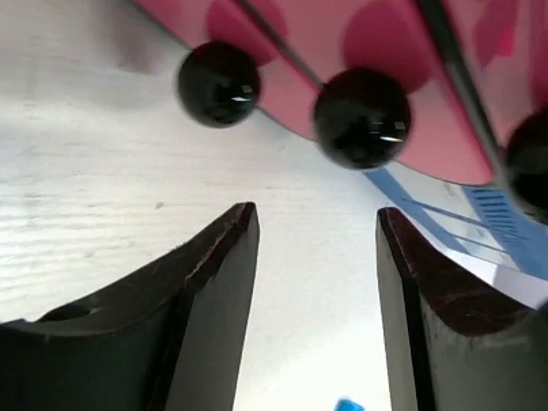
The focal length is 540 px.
lateral correction for the drawer knobs located at (361, 116): right
viewer distance to the drawer knobs located at (361, 116): 5 inches
